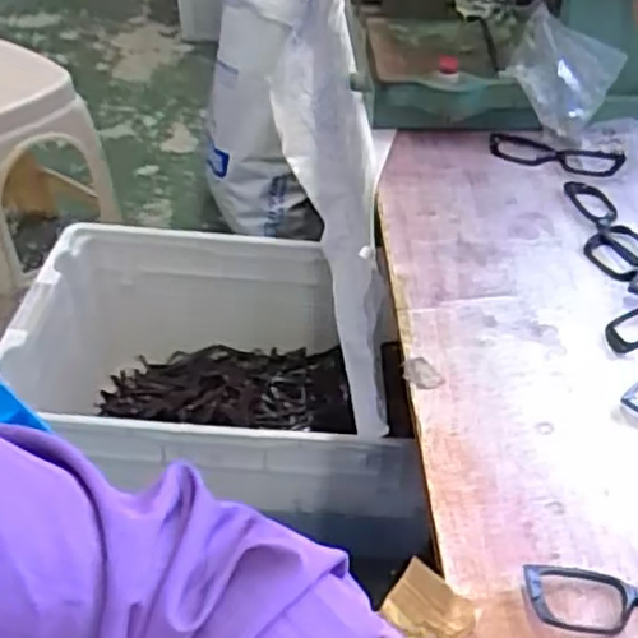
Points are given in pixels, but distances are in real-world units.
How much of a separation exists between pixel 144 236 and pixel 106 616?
47.77 inches

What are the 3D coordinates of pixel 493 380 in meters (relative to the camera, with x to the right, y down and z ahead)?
(0.132, 0.047, 0.625)

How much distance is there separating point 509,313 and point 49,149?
161.1 centimetres

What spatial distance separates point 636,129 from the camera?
863 mm

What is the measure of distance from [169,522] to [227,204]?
5.292 ft

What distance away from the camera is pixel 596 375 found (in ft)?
2.05

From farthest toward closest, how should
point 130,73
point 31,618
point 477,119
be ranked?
1. point 130,73
2. point 477,119
3. point 31,618

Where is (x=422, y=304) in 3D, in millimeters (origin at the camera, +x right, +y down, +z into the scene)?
(86, -12, 688)

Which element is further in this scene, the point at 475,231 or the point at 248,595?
the point at 475,231

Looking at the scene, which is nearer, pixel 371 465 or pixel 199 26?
pixel 371 465

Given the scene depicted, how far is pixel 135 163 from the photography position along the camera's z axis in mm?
2194

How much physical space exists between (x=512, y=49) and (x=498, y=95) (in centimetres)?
11.3

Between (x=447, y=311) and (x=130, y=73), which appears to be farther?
(x=130, y=73)

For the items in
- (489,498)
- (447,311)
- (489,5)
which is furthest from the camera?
(489,5)

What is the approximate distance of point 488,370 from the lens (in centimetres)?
63.4

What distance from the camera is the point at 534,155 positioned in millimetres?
865

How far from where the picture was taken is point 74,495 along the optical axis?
0.32 m

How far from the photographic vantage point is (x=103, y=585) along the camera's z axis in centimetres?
30.2

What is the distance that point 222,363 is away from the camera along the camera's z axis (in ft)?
4.90

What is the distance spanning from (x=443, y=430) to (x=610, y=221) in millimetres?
318

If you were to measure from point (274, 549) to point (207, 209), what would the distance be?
1.76 meters

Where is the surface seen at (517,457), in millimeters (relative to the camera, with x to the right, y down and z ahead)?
(137, 96, 566)

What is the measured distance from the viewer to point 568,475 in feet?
1.81
